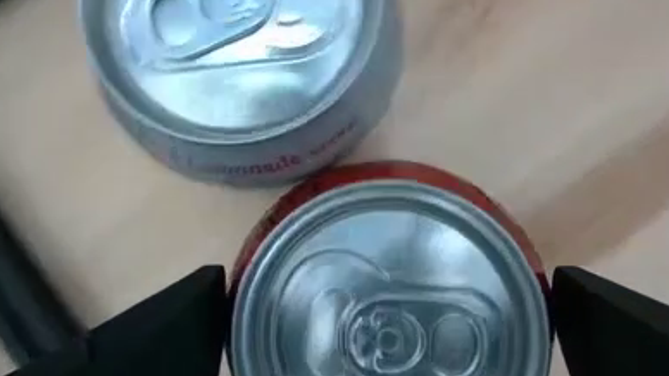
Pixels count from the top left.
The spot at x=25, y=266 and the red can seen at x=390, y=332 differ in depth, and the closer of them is the red can seen at x=390, y=332.
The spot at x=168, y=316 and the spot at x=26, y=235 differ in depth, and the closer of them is the spot at x=168, y=316.
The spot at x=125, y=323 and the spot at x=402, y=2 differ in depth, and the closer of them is the spot at x=125, y=323.
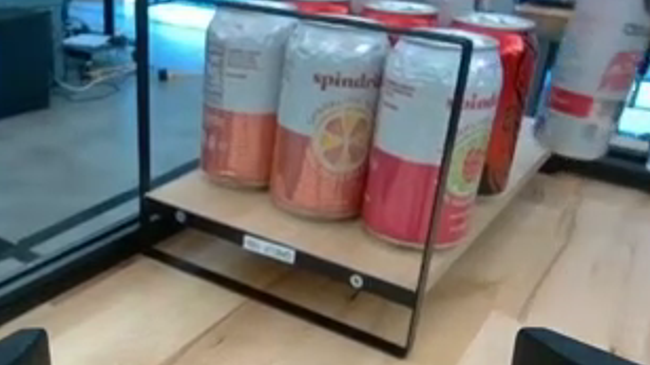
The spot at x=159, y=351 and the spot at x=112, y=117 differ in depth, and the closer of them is the spot at x=159, y=351.
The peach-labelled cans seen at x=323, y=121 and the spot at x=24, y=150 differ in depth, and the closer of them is the peach-labelled cans seen at x=323, y=121.
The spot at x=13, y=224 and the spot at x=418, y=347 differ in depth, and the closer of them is the spot at x=418, y=347.
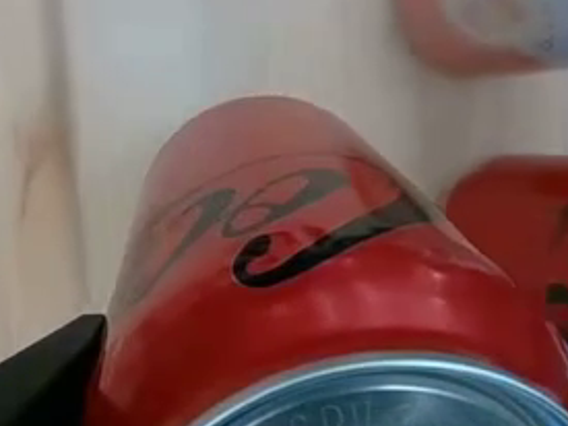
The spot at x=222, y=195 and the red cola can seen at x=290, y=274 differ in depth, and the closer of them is the red cola can seen at x=290, y=274.
